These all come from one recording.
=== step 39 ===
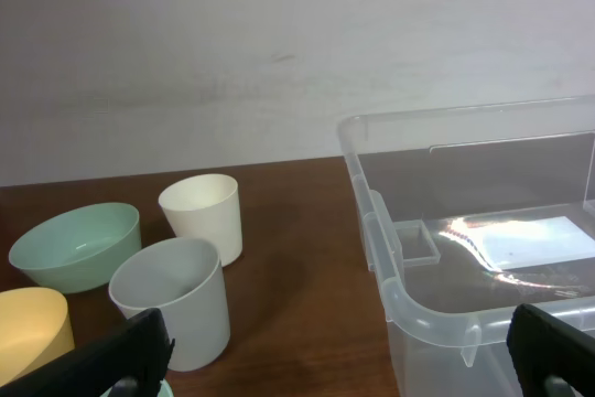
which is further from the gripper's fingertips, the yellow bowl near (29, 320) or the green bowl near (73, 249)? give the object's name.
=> the green bowl
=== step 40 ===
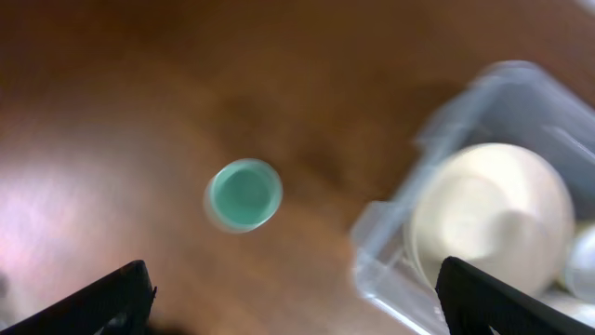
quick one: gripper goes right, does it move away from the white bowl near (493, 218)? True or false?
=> false
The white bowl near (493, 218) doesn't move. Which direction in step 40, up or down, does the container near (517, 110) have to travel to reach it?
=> down
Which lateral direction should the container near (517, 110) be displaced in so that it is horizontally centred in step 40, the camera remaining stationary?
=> left
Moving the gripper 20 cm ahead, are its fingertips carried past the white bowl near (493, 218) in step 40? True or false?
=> false
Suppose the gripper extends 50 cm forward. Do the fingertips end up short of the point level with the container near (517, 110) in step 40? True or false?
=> false
